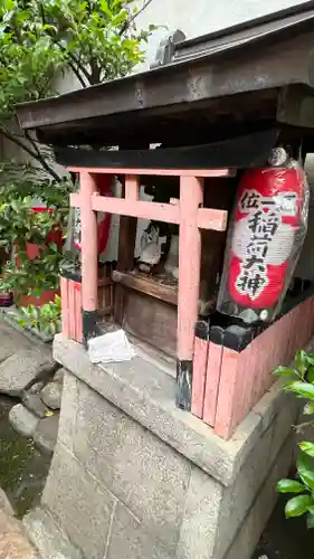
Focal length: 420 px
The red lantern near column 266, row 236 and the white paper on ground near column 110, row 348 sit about 0.89 meters from each other.
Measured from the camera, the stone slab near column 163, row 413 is 1.55 meters away.
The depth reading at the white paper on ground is 1.84 meters.
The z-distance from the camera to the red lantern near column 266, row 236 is 1.28 meters.
